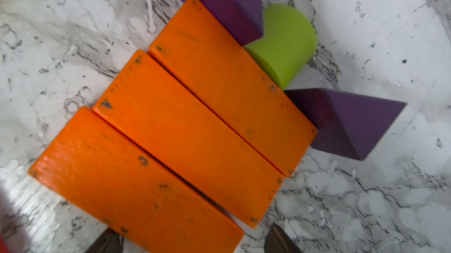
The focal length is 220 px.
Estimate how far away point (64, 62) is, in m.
0.091
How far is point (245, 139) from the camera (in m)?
0.102
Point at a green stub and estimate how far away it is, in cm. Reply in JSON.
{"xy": [283, 43], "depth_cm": 10.3}
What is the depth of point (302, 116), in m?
0.111
